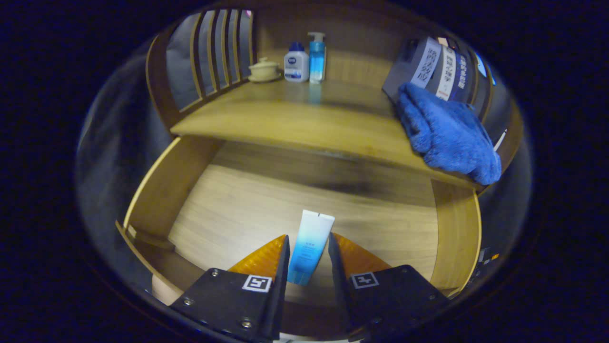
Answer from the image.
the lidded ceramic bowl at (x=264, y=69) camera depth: 279 mm.
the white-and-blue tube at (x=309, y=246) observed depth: 157 mm.
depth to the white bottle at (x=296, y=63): 266 mm.
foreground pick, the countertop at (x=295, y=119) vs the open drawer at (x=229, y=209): The countertop.
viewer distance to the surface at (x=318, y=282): 163 mm.
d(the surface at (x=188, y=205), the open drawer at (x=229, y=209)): 93 mm.
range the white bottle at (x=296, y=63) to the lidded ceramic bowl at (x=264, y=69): 82 mm.
